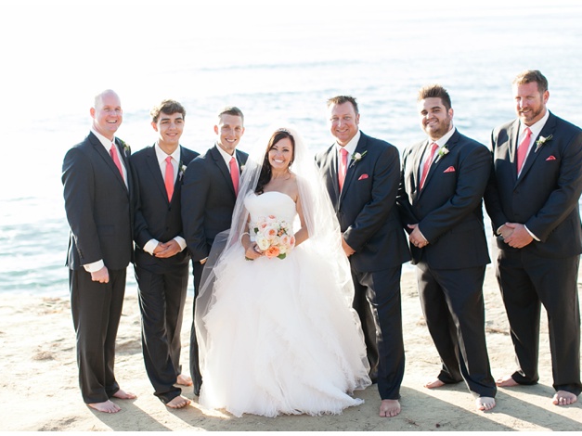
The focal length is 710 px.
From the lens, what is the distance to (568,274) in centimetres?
534

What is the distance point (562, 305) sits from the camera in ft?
17.5

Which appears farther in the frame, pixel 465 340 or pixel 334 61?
pixel 334 61

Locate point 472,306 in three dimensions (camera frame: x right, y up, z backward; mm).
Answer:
(1381, -673, -5380)

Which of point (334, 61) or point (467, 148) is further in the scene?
point (334, 61)

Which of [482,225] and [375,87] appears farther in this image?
[375,87]

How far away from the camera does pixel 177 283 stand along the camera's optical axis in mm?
5809

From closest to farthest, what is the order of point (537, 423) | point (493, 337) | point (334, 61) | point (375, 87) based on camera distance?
point (537, 423)
point (493, 337)
point (375, 87)
point (334, 61)

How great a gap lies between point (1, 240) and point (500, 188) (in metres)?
11.4

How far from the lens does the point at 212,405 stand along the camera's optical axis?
212 inches

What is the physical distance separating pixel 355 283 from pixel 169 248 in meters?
1.52

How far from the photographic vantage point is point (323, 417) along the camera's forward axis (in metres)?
5.15

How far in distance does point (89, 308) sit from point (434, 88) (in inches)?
123

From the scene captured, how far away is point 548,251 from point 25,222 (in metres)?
12.6

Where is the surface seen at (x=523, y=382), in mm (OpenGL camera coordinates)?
(1887, -1334, -5741)

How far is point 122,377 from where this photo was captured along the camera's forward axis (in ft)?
21.3

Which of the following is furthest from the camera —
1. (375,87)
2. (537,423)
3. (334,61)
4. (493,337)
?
(334,61)

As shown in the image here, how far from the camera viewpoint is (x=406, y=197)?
568 centimetres

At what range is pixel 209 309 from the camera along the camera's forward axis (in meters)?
5.47

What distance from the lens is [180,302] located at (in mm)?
5911

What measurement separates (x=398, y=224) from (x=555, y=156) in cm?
127

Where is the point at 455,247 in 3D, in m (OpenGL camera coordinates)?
(1.24, -0.22, -5.34)

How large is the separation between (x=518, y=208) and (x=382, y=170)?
1.06 m
